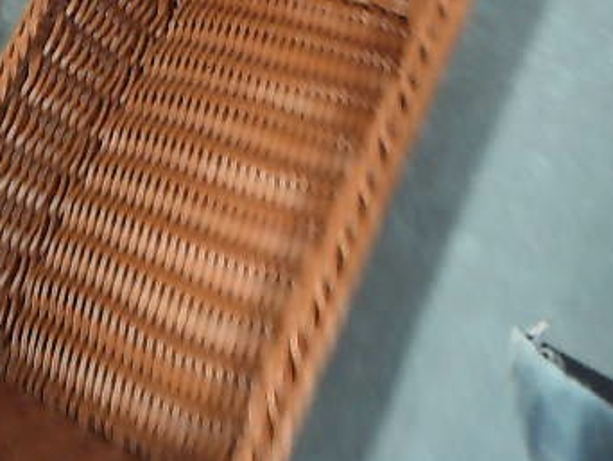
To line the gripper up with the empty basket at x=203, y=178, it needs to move 2 centimetres to the left.
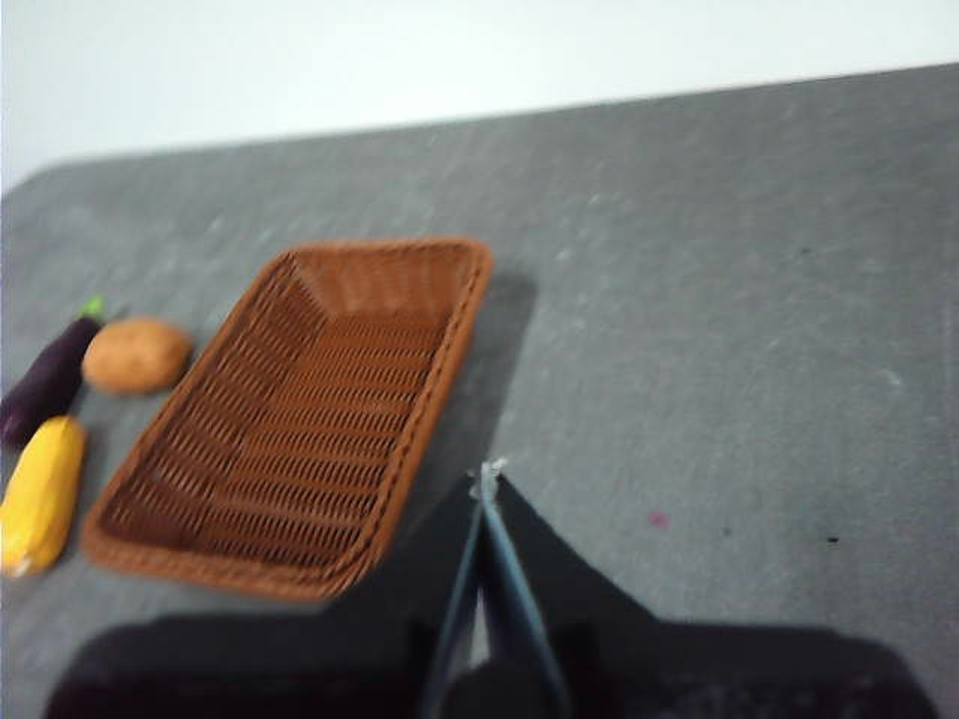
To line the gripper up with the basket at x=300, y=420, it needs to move 14 centimetres to the left.
